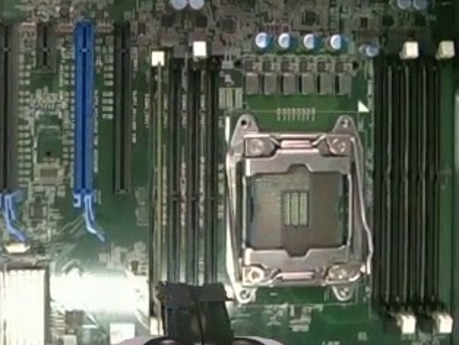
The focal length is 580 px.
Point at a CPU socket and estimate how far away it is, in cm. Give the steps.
Pixel: (298, 220)
Edges: (299, 133), (299, 285)
Size in pixels = 285 - 133 = 152 px
Real size ≈ 8.4 cm
Depth = focal length · real size / size in pixels = 580 · 8.4 / 152 = 32.1 cm
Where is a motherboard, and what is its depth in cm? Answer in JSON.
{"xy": [103, 124], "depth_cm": 31.6}
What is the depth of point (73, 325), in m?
0.31
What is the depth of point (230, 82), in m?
0.32
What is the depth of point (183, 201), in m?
0.32
